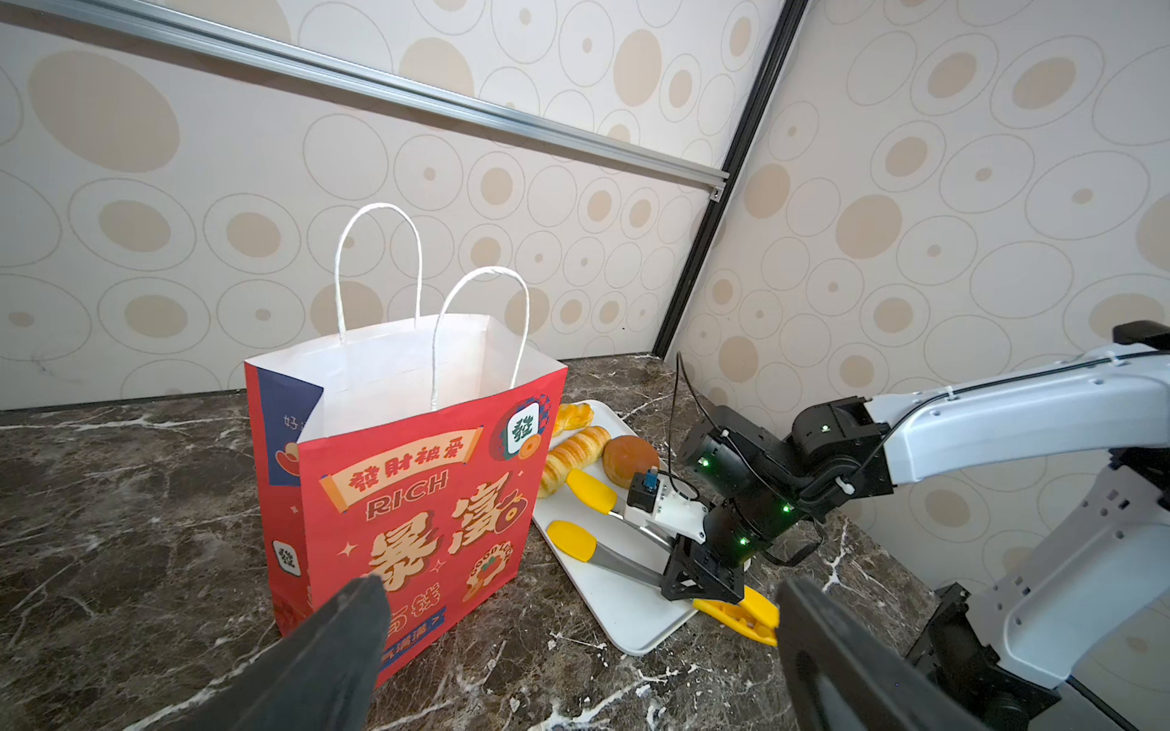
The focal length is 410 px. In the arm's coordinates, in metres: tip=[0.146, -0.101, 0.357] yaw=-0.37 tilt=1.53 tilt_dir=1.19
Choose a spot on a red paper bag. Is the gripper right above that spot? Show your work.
Red paper bag: pixel (339, 394)
Spot straight below the gripper: below the picture
Offset right in the picture ≈ -0.168 m
Offset up in the picture ≈ 0.221 m
Picture right, in the arm's axes = (cos(yaw), sin(yaw)) = (cos(-0.37), sin(-0.37)) = (0.932, -0.362)
Picture up, in the arm's axes = (-sin(yaw), cos(yaw)) = (0.362, 0.932)
Move = offset right · picture right + offset up · picture up = -0.168 · (0.932, -0.362) + 0.221 · (0.362, 0.932) = (-0.077, 0.267) m
Goal = tip + move = (0.146, -0.101) + (-0.077, 0.267) = (0.069, 0.166) m
Distance to move = √((-0.077)² + 0.267²) = 0.278 m
Lined up (within 0.02 m)? 0.278 ≥ 0.02, so no
